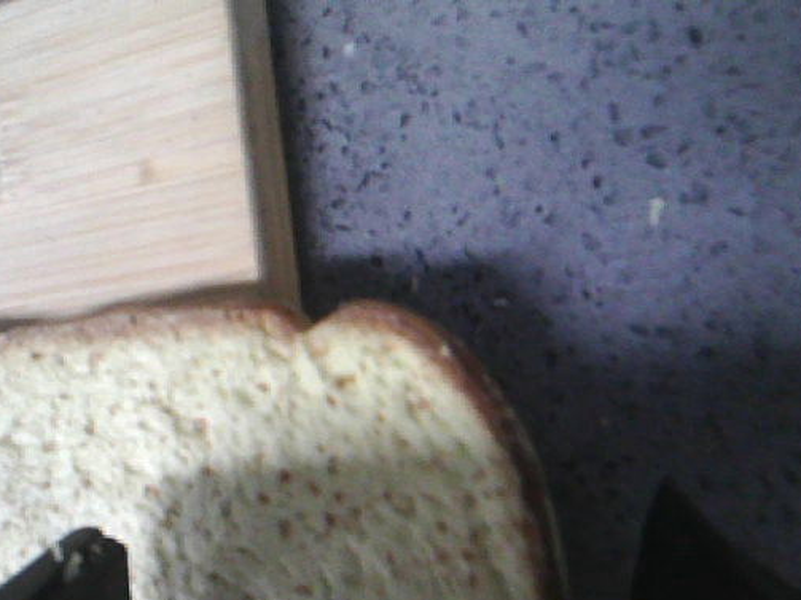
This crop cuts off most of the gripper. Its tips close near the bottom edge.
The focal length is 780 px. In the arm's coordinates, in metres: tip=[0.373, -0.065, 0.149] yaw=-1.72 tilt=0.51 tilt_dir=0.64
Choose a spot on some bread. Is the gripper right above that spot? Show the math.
Bread: pixel (322, 492)
Spot straight below the gripper: (408, 558)
Gap right in the image: about -0.015 m
Gap up in the image: about 0.010 m
Image right, in the arm's axes = (cos(yaw), sin(yaw)) = (cos(-1.72), sin(-1.72)) = (-0.149, -0.989)
Image up, in the arm's axes = (-sin(yaw), cos(yaw)) = (0.989, -0.149)
Move = gap right * image right + gap up * image up = -0.015 * (-0.149, -0.989) + 0.010 * (0.989, -0.149) = (0.012, 0.013) m
Target = tip + move = (0.373, -0.065) + (0.012, 0.013) = (0.385, -0.052) m
Length of the move = sqrt(0.012^2 + 0.013^2) = 0.018 m
Lined up (within 0.02 m)? 0.018 < 0.02, so yes
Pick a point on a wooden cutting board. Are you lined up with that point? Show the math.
Wooden cutting board: pixel (67, 158)
Spot straight below the gripper: (408, 558)
Gap right in the image: about -0.077 m
Gap up in the image: about 0.076 m
Image right, in the arm's axes = (cos(yaw), sin(yaw)) = (cos(-1.72), sin(-1.72)) = (-0.149, -0.989)
Image up, in the arm's axes = (-sin(yaw), cos(yaw)) = (0.989, -0.149)
Move = gap right * image right + gap up * image up = -0.077 * (-0.149, -0.989) + 0.076 * (0.989, -0.149) = (0.087, 0.065) m
Target = tip + move = (0.373, -0.065) + (0.087, 0.065) = (0.460, 0.000) m
Length of the move = sqrt(0.087^2 + 0.065^2) = 0.109 m
Lined up (within 0.02 m)? 0.109 >= 0.02, so no
